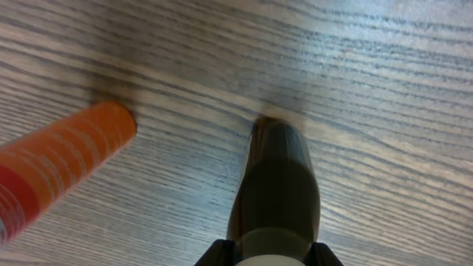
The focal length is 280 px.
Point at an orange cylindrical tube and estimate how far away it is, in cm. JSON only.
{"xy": [62, 168], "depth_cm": 10.5}
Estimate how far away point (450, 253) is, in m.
0.190
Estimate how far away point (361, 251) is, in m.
0.192
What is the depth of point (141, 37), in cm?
13.8
